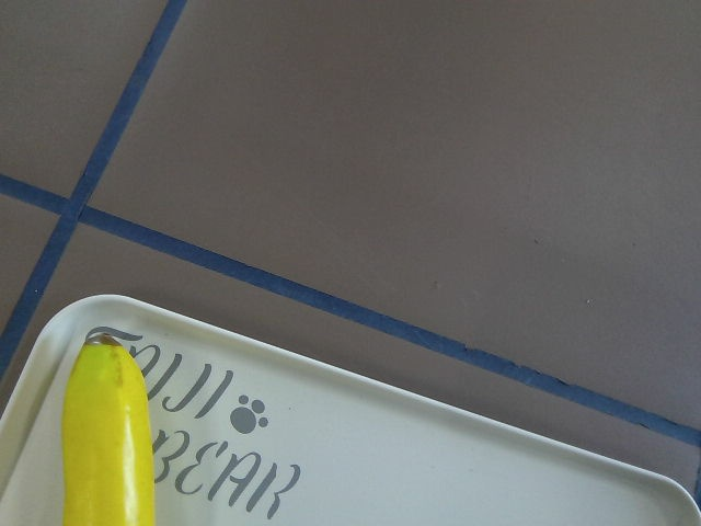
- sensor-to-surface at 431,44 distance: 33.4 cm
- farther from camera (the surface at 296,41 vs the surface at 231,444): the surface at 296,41
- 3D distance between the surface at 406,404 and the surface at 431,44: 22.9 cm
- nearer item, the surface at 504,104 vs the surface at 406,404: the surface at 406,404
